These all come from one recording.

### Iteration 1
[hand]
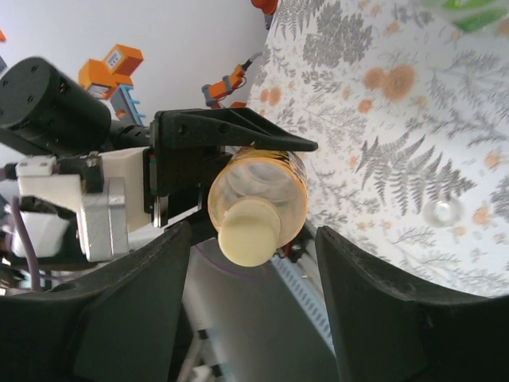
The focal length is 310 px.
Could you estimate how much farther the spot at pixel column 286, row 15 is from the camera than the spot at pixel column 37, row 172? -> 46.0 centimetres

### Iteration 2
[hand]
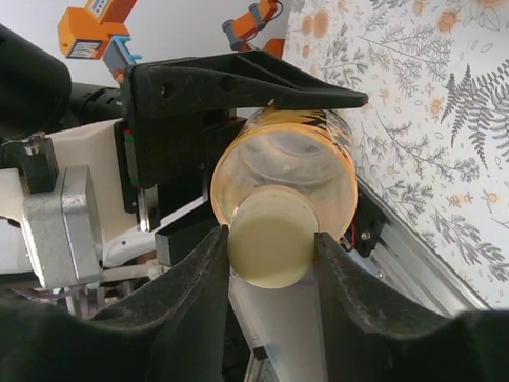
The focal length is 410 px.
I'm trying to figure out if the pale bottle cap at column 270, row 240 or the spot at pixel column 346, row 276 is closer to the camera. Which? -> The spot at pixel column 346, row 276
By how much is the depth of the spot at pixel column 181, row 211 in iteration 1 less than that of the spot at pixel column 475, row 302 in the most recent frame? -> 12.5 centimetres
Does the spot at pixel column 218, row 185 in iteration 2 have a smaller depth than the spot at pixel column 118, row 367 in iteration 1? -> No
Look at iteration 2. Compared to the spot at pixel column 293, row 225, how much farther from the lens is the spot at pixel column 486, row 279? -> 24.4 centimetres
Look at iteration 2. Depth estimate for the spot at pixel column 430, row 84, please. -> 41.0 centimetres
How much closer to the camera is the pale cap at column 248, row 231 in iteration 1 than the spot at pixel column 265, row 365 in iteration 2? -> 75.1 centimetres
